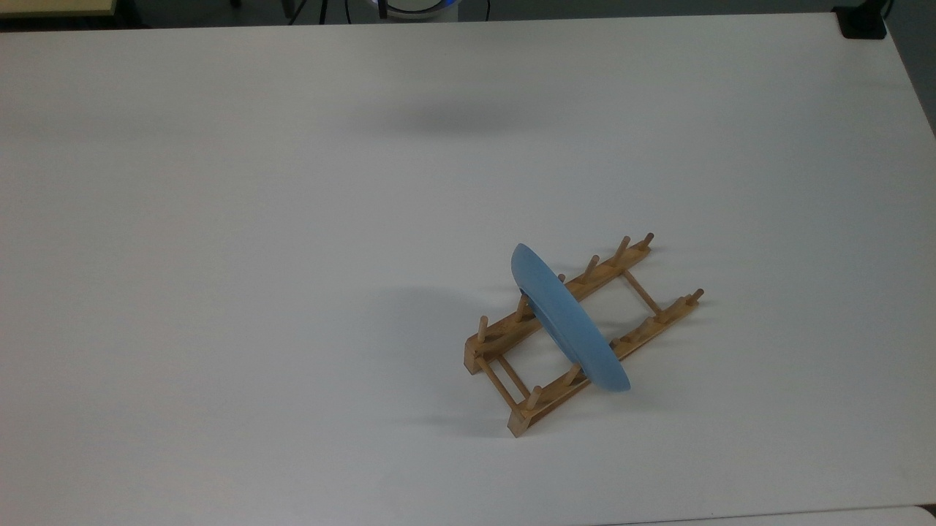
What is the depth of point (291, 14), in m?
0.642
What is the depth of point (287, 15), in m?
0.641
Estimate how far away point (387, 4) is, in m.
0.635
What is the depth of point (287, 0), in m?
0.627
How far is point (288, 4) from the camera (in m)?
0.631
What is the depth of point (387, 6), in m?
0.639
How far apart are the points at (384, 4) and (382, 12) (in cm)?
1.0
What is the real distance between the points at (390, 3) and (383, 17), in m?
0.015
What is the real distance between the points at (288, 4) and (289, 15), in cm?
1.3
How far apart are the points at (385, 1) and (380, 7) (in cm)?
0.8
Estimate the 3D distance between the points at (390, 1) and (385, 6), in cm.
0.8
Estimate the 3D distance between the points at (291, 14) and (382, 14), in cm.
8.9
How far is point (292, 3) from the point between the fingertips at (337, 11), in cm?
4.4
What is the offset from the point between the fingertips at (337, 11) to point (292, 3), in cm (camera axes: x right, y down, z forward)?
-4.3, -0.4, -1.0
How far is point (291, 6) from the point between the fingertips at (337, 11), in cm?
4.4
